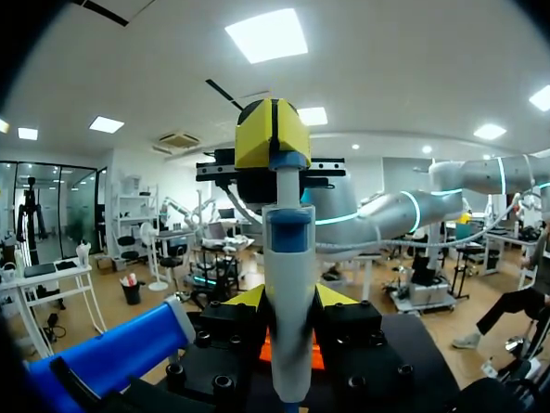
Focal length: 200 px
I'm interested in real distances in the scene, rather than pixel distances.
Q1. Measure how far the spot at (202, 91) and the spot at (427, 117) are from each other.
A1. 342 cm

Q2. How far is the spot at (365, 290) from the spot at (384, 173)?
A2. 410 cm

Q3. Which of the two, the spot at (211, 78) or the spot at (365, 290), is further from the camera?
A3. the spot at (211, 78)

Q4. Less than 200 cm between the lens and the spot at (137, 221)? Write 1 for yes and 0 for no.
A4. 0

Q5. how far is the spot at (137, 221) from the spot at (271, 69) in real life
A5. 425 cm

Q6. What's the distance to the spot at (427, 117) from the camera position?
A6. 228 cm

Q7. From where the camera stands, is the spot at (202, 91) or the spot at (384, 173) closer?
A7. the spot at (202, 91)

